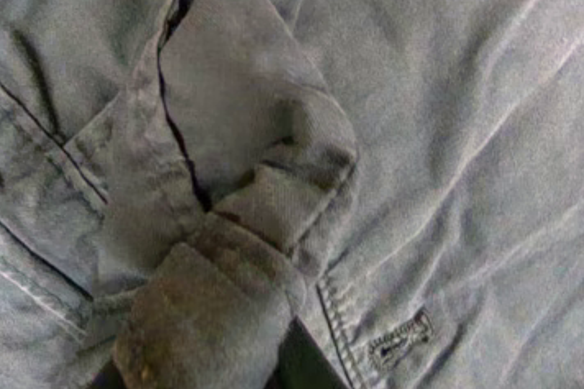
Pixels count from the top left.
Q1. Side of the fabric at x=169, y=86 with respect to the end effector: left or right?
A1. Left.

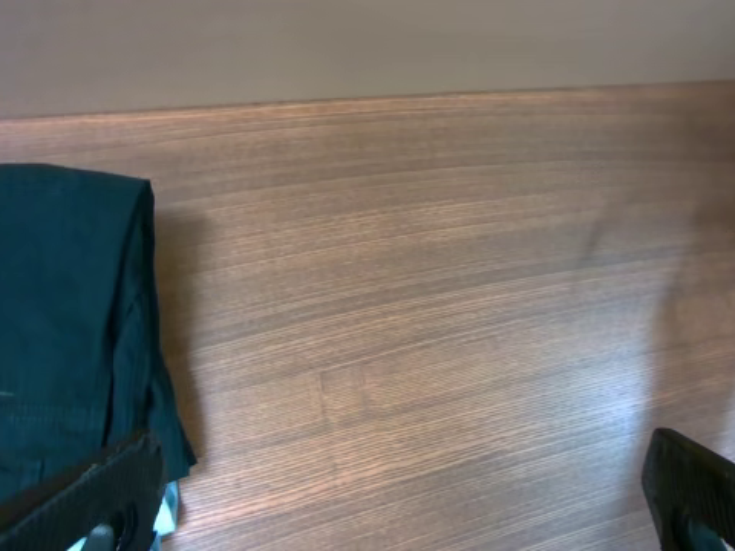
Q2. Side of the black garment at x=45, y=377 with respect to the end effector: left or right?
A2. Left.

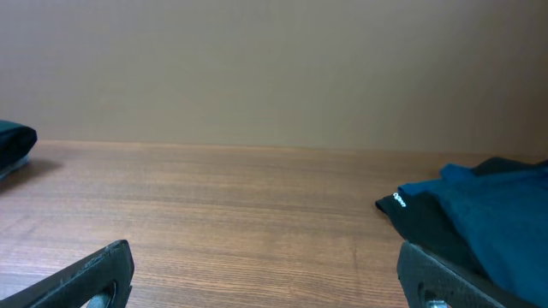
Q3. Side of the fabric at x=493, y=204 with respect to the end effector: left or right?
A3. Right.

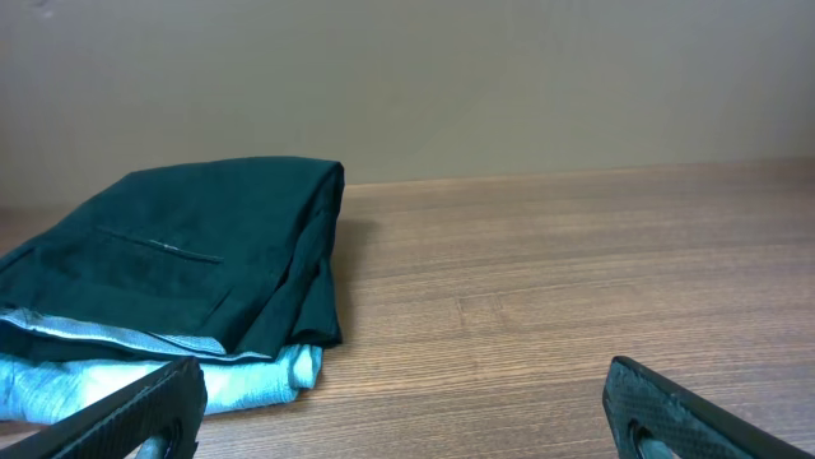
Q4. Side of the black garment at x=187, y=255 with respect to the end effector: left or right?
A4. Left.

